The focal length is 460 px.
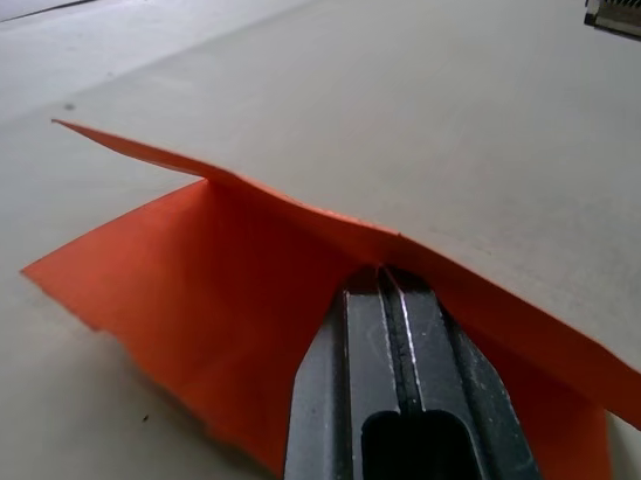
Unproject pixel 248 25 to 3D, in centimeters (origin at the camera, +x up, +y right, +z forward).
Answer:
(12.1, -4.0, 26.3)

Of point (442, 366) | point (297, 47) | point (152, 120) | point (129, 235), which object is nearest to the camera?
point (442, 366)

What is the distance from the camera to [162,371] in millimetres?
108

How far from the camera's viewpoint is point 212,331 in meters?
0.113

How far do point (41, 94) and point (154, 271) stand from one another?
96 millimetres

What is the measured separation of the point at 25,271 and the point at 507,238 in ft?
0.535

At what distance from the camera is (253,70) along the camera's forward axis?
22.7cm

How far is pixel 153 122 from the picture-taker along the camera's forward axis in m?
0.179

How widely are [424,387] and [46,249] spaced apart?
0.110 meters

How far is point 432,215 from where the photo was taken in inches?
7.09

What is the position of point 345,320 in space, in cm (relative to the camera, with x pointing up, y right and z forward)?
(-1.2, 0.4, 7.0)

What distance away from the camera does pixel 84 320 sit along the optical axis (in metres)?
0.114

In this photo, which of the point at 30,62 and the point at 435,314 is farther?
the point at 30,62

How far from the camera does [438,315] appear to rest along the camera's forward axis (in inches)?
2.79

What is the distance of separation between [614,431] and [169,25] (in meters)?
0.256

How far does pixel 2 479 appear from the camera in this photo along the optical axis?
3.50 inches

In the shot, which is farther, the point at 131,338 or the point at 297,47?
the point at 297,47

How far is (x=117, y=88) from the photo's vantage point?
188mm

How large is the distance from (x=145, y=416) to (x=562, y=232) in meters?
0.176

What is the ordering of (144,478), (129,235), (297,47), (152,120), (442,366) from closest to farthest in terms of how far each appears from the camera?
(442,366), (144,478), (129,235), (152,120), (297,47)

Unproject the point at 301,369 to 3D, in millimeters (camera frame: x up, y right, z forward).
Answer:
(-19, -3, 66)
